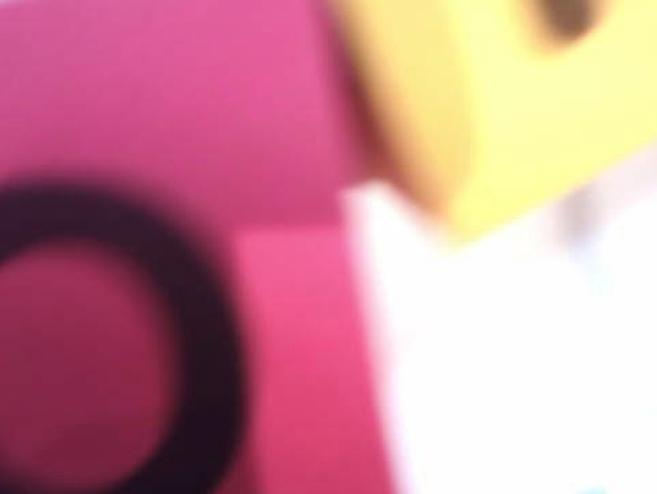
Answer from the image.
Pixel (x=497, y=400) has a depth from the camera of 11.0 centimetres.
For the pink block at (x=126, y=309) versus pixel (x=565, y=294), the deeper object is pixel (x=565, y=294).
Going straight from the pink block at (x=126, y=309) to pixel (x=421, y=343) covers 6.7 centimetres.
